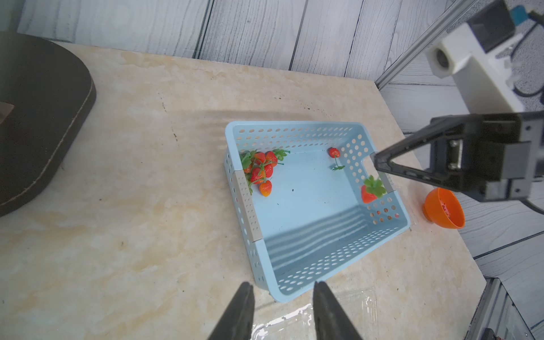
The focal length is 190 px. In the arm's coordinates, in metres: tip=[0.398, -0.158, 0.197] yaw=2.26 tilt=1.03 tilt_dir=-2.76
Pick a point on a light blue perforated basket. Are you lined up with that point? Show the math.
Light blue perforated basket: at (310, 228)
Going straight down, the gripper lands at: (210, 285)
Offset right in the image ≈ 0.155 m
Offset up in the image ≈ 0.082 m
Image right, in the arm's axes = (cos(yaw), sin(yaw)) = (cos(2.26), sin(2.26)) = (-0.636, 0.772)
Image up, in the arm's axes = (-sin(yaw), cos(yaw)) = (-0.772, -0.636)
Move = offset right × image right + offset up × image up = 0.155 × (-0.636, 0.772) + 0.082 × (-0.772, -0.636) = (-0.162, 0.068) m
New position = tip + move = (0.398, -0.158) + (-0.162, 0.068) = (0.236, -0.090) m
Distance to move = √((-0.162)² + 0.068²) = 0.176 m
Lined up (within 0.02 m)? 0.176 ≥ 0.02, so no
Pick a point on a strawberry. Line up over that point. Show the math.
Strawberry: at (265, 188)
Going straight down, the gripper lands at: (210, 285)
Offset right in the image ≈ 0.059 m
Offset up in the image ≈ 0.127 m
Image right, in the arm's axes = (cos(yaw), sin(yaw)) = (cos(2.26), sin(2.26)) = (-0.636, 0.772)
Image up, in the arm's axes = (-sin(yaw), cos(yaw)) = (-0.772, -0.636)
Move = offset right × image right + offset up × image up = 0.059 × (-0.636, 0.772) + 0.127 × (-0.772, -0.636) = (-0.136, -0.035) m
New position = tip + move = (0.398, -0.158) + (-0.136, -0.035) = (0.262, -0.193) m
Distance to move = √((-0.136)² + (-0.035)²) = 0.140 m
Lined up to begin with (within 0.02 m)? 0.140 ≥ 0.02, so no
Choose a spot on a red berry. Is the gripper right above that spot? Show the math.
Red berry: at (333, 151)
Going straight down, the gripper lands at: (210, 285)
Offset right in the image ≈ 0.214 m
Offset up in the image ≈ 0.238 m
Image right, in the arm's axes = (cos(yaw), sin(yaw)) = (cos(2.26), sin(2.26)) = (-0.636, 0.772)
Image up, in the arm's axes = (-sin(yaw), cos(yaw)) = (-0.772, -0.636)
Move = offset right × image right + offset up × image up = 0.214 × (-0.636, 0.772) + 0.238 × (-0.772, -0.636) = (-0.320, 0.014) m
New position = tip + move = (0.398, -0.158) + (-0.320, 0.014) = (0.078, -0.144) m
Distance to move = √((-0.320)² + 0.014²) = 0.320 m
Lined up (within 0.02 m)? 0.320 ≥ 0.02, so no
